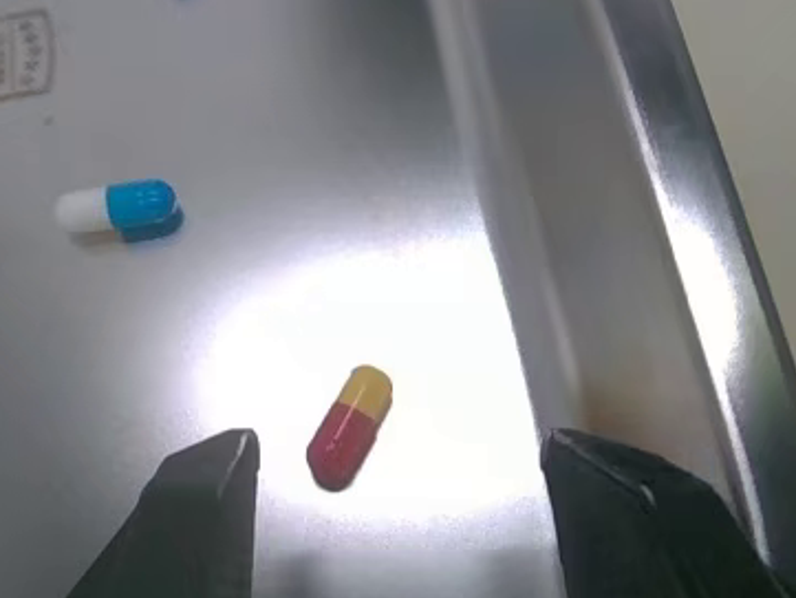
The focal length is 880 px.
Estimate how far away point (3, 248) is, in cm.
14.9
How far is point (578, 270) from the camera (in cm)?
13.3
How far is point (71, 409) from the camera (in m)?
0.139
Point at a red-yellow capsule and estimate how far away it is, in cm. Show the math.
Location: (349, 422)
Edge pixels: (317, 486), (383, 371)
Size in the image = sqrt((383 - 317)^2 + (486 - 371)^2) = 133 px
Physical size: about 2.0 cm
Distance from the camera = focal length * physical size / size in the image = 880 * 2.0 / 133 = 13.2 cm
